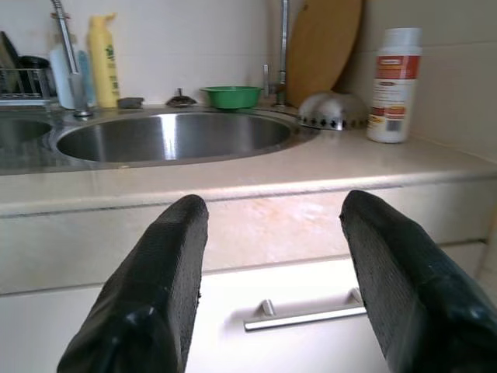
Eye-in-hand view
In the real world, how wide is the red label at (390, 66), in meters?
0.026 meters
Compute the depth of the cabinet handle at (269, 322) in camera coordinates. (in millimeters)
289 millimeters
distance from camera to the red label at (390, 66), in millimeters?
379 millimeters
